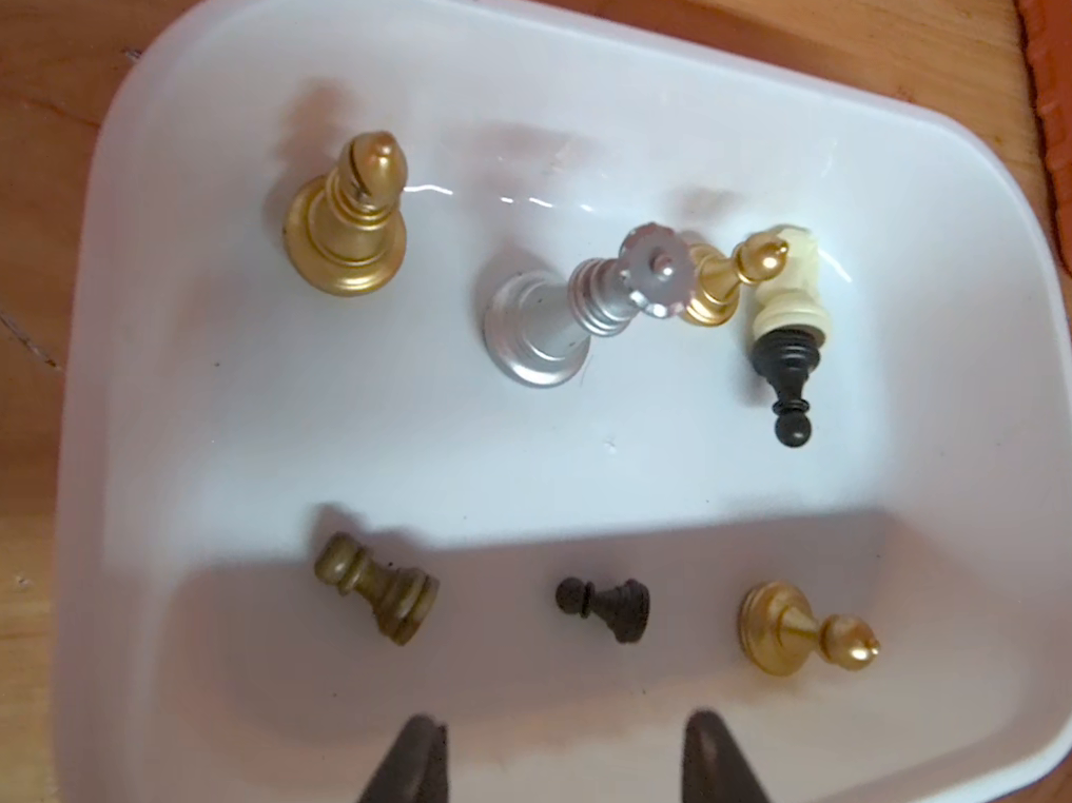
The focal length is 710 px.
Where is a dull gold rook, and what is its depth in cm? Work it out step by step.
Location: (382, 591)
Endpoints: (322, 549), (425, 618)
Span in the image = √((425 - 322)² + (618 - 549)²) = 124 px
Real span ≈ 2.8 cm
Depth = focal length · real span / span in the image = 710 · 2.8 / 124 = 16.0 cm
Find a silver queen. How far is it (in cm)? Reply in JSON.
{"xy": [582, 307], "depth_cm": 16.0}
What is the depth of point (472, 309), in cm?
19.4
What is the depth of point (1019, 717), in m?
0.184
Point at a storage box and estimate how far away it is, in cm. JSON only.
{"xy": [629, 481], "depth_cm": 20.8}
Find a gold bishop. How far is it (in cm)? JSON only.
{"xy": [345, 217], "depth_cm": 15.1}
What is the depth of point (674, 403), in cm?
21.9
